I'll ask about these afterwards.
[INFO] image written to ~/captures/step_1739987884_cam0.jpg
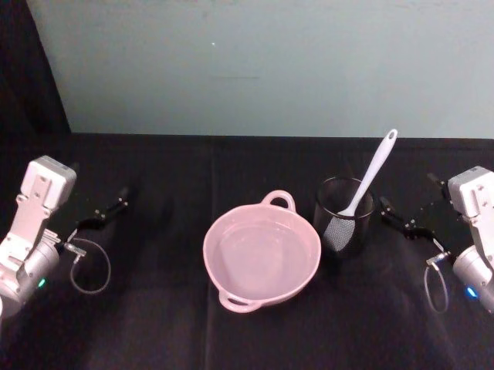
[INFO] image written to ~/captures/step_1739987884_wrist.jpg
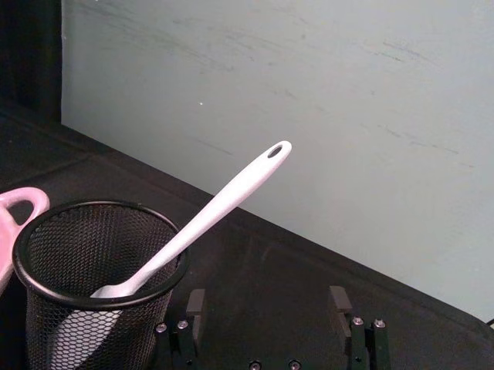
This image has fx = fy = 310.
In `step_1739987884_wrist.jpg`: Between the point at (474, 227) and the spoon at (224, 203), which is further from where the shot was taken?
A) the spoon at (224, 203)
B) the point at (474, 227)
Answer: B)
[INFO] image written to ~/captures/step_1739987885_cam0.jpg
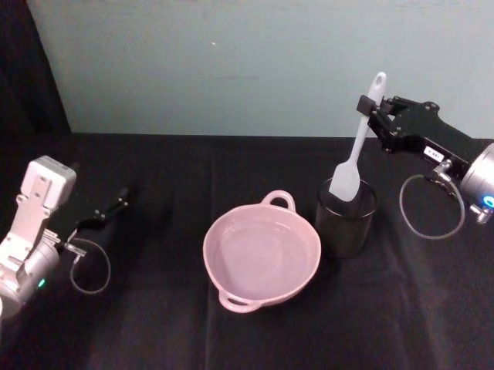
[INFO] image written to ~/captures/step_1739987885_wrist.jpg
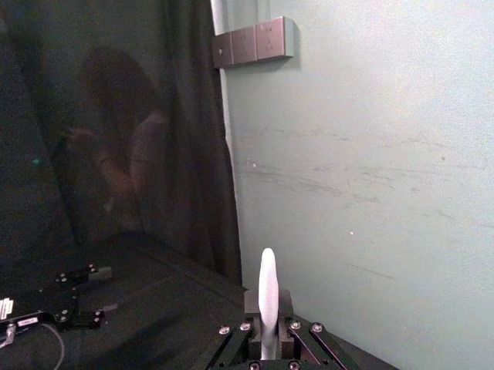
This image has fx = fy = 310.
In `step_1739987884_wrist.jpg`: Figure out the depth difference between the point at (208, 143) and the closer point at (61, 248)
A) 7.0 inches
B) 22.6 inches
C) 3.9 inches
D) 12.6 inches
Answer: B)
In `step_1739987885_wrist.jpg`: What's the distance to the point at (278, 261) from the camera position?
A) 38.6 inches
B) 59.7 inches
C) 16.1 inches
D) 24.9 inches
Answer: A)
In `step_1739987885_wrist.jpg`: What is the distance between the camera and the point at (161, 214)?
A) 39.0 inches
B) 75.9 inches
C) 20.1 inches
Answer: A)
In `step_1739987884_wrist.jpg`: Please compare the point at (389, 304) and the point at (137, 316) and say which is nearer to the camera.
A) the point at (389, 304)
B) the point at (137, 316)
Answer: B)
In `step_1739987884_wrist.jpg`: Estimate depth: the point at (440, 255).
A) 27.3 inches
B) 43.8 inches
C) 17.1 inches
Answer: A)
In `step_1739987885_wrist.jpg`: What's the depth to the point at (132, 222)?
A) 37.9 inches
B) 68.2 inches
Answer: A)
